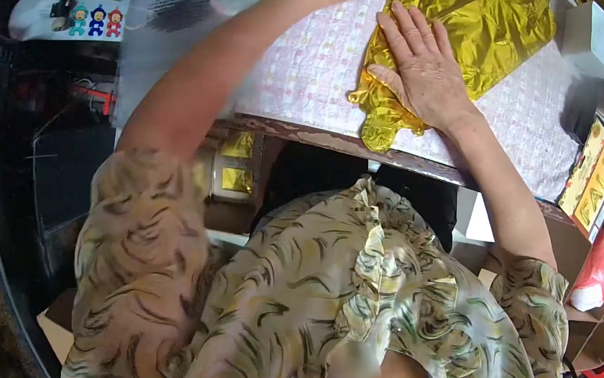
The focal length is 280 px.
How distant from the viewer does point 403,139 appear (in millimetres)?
339

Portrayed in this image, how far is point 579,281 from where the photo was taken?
0.570 meters

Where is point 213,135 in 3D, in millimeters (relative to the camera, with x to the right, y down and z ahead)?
(-117, -70, 349)

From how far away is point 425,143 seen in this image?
0.337 metres

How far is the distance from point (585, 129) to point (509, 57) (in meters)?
0.200

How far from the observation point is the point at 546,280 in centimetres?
22.2

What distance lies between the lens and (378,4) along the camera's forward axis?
1.015ft

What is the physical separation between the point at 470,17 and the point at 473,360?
16.61 inches

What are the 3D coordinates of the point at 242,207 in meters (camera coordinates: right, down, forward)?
(-0.243, 0.073, 1.120)

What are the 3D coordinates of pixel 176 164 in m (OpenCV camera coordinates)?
(-0.103, -0.021, 0.213)

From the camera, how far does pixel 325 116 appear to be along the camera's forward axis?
34.2 centimetres

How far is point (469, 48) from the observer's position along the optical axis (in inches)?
12.07

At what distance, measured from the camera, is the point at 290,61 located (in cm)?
33.7

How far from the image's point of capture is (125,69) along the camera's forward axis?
1.074 ft
